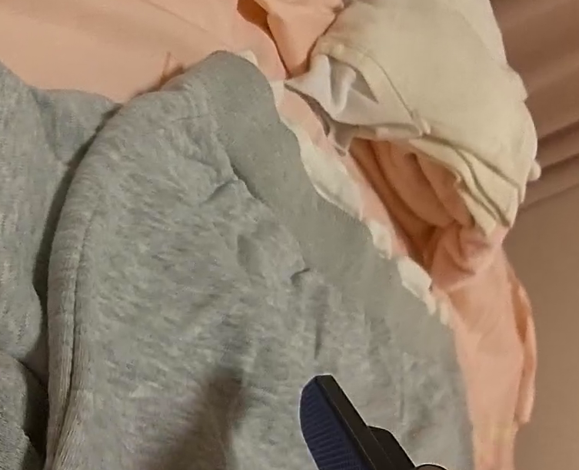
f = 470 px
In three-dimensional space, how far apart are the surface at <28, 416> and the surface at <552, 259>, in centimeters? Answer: around 171.7 cm
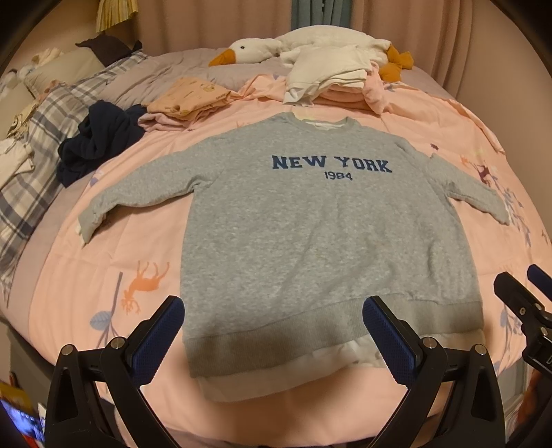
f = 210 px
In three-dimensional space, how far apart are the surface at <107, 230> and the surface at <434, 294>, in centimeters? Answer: around 48.6 cm
